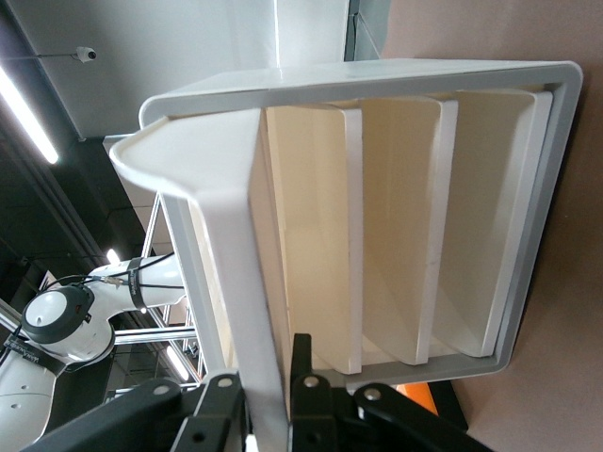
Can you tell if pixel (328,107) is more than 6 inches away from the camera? yep
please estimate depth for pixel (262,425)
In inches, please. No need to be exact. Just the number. 5
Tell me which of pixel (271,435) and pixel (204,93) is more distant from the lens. pixel (204,93)
